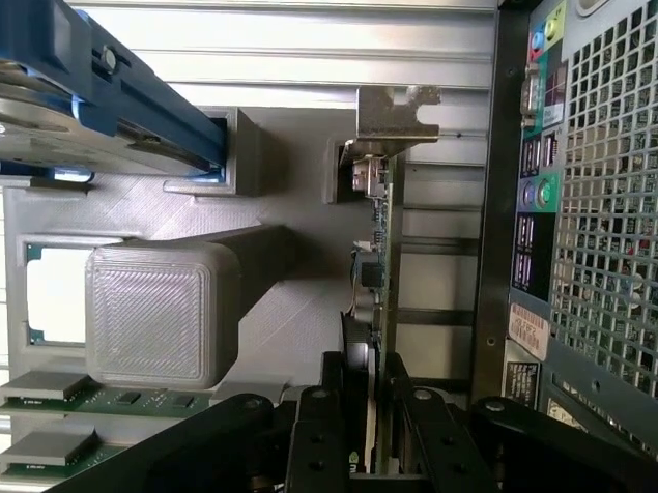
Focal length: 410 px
Judging by depth only, is pixel column 360, row 368 nearer to the viewer than the grey holder located at column 278, row 309? True or false?
True.
From the camera's viewpoint, is pixel column 213, row 455 closer in than pixel column 16, row 41? True or false?
False.
Which of pixel column 603, row 393 and pixel column 311, row 116 is the camera farther from? Use a full sentence.
Measured from the camera, the farther of pixel column 603, row 393 and pixel column 311, row 116 is pixel column 311, row 116.
Is pixel column 578, row 191 nearer to the camera than pixel column 110, row 56, or the other way round? Use a full sentence.
Of pixel column 110, row 56 and pixel column 578, row 191, the shallower in depth is pixel column 110, row 56.
